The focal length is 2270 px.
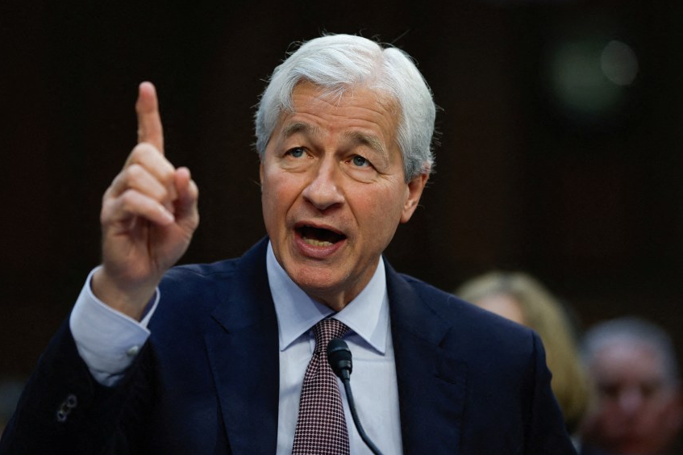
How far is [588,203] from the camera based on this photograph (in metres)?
14.0

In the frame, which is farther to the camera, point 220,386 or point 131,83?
point 131,83

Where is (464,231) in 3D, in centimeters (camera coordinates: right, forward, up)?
(75, 1380, -2)

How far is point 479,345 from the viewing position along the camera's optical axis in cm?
488

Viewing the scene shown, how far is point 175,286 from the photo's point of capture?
183 inches

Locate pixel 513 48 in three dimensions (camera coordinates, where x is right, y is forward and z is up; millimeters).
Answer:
(1042, 13819, 1089)

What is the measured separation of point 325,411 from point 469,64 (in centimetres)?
962

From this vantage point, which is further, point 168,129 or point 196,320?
point 168,129

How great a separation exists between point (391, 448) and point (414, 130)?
74cm

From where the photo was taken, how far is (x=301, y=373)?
4510 millimetres

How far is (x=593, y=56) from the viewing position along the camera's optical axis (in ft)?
46.2

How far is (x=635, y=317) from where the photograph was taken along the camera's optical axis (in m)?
13.2

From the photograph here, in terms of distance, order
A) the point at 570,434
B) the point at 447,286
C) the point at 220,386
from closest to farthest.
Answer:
the point at 220,386 < the point at 570,434 < the point at 447,286

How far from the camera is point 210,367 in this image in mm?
4380

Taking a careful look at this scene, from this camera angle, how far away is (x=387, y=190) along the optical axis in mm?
4697

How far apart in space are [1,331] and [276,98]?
905 cm

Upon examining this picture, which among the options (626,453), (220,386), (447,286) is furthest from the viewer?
(447,286)

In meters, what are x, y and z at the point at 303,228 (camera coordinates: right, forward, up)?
(-0.08, 4.62, 0.00)

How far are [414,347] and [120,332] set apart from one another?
1.07 metres

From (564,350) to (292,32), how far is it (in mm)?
7104

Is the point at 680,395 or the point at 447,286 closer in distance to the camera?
the point at 680,395

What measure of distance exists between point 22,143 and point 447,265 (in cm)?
270

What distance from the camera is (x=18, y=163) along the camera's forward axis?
45.6 feet
